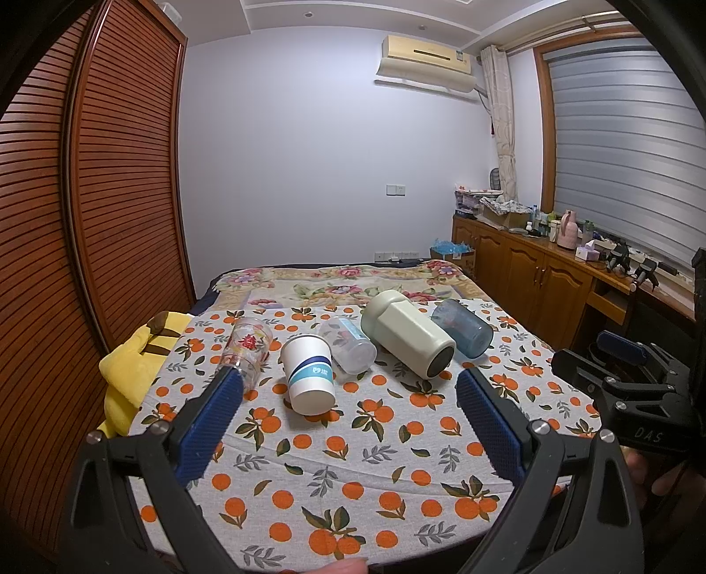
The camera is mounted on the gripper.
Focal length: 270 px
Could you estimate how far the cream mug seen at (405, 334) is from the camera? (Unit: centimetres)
The camera is 36.5 centimetres from the cream mug seen at (405, 334).
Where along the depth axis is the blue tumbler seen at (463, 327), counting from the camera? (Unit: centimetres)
40.6 centimetres or so.
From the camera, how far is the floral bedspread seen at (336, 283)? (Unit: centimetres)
About 138.8 centimetres.
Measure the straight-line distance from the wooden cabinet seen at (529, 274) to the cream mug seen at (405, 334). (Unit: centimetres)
Somewhere around 157.2 centimetres.
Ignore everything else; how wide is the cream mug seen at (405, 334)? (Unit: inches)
Approximately 2.9 inches.
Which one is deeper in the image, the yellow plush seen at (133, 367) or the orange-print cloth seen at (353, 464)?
That would be the yellow plush.
